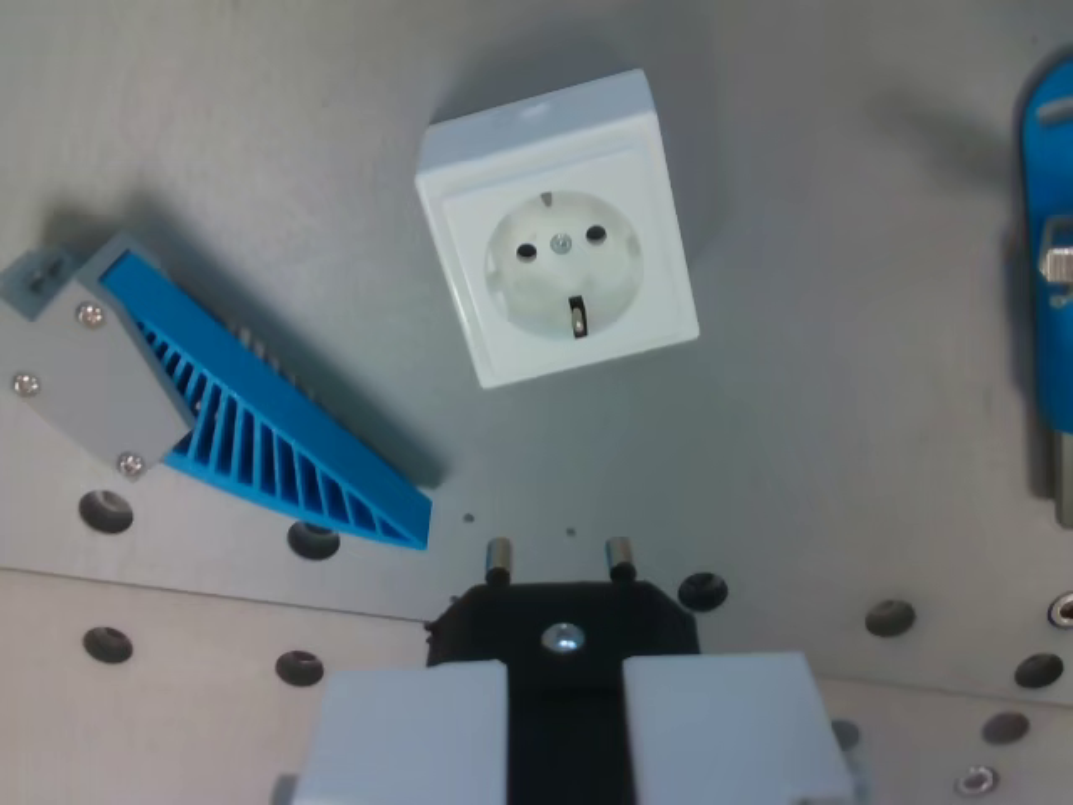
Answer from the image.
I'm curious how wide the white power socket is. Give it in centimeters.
5.9 cm
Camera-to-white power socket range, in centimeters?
26.6 cm
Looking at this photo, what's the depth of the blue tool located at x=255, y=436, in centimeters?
30.2 cm
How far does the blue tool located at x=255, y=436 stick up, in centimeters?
3.5 cm
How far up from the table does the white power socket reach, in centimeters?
5.1 cm
